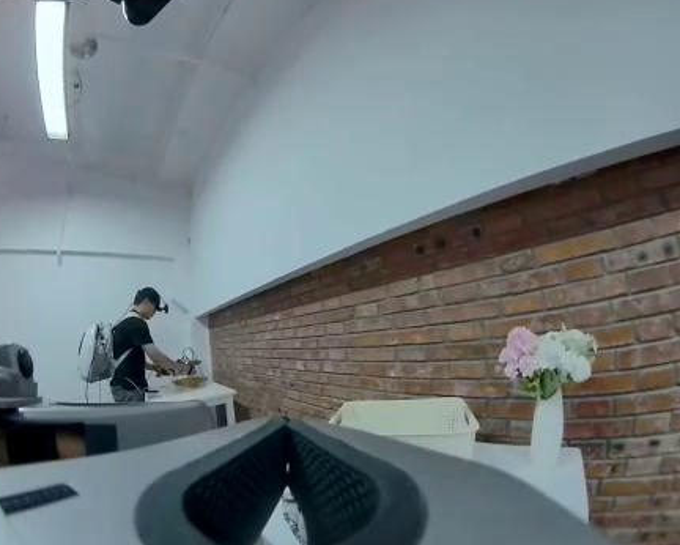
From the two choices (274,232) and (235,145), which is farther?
(235,145)

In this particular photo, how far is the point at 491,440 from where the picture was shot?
57.8cm

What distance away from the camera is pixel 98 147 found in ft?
5.020

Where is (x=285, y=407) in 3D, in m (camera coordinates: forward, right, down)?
(1.242, -0.304, 0.799)

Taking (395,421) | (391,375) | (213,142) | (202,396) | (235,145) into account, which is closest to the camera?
(395,421)

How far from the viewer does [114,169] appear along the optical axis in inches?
73.87

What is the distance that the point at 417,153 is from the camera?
2.337 feet

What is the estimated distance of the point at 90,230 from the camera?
1610mm

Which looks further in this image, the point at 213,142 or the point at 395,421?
the point at 213,142

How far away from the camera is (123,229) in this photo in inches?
73.97

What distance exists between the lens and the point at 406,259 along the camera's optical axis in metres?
0.874

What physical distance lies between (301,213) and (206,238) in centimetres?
137.9

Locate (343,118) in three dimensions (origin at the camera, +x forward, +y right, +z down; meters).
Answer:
(0.921, 0.034, -0.632)

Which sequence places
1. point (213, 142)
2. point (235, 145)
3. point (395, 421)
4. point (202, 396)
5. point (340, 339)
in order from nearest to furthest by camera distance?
point (395, 421) < point (340, 339) < point (202, 396) < point (235, 145) < point (213, 142)

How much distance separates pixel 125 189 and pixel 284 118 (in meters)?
2.180

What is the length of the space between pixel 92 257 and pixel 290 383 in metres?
2.311

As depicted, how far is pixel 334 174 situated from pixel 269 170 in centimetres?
53.2

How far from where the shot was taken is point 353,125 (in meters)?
0.888

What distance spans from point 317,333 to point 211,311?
1.293 meters

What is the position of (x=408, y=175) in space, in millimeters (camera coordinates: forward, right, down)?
(730, 216, -300)

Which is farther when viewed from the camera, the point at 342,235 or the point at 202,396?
the point at 202,396

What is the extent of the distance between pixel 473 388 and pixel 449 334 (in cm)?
18.3

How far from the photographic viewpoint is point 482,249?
704mm
